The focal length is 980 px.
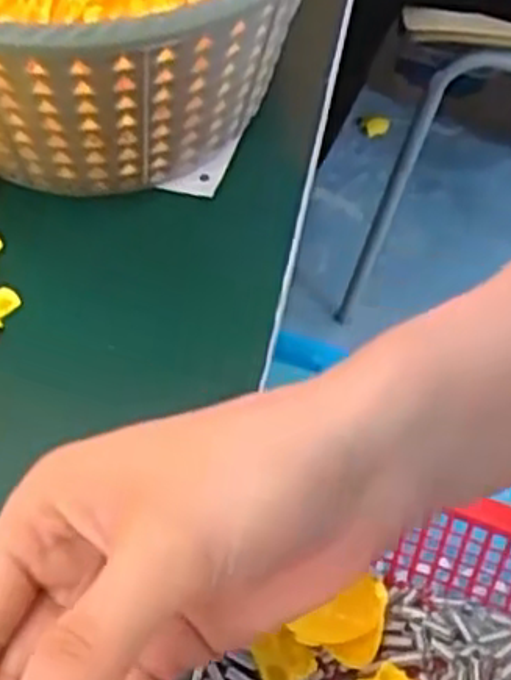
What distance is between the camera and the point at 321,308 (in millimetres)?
1340

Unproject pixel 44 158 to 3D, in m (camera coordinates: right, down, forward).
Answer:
(-0.089, -0.076, 0.422)

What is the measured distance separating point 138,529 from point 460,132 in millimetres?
1486

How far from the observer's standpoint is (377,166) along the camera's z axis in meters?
1.51

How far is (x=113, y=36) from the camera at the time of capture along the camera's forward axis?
344mm

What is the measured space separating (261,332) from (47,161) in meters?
0.12

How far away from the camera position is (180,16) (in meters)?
0.35

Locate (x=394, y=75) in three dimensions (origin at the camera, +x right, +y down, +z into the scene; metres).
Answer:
(0.219, -0.413, 1.591)

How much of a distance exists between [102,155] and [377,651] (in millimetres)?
260

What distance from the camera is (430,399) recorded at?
10.01 inches

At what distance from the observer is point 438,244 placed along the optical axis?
142.7 cm

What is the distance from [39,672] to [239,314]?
0.917 ft

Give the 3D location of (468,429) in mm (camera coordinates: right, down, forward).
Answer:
(58, 25, 268)

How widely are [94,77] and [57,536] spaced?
0.20 m

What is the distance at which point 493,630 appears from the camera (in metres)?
0.46

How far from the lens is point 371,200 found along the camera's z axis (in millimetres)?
1472

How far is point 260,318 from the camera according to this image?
465 mm

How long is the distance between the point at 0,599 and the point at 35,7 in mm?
304
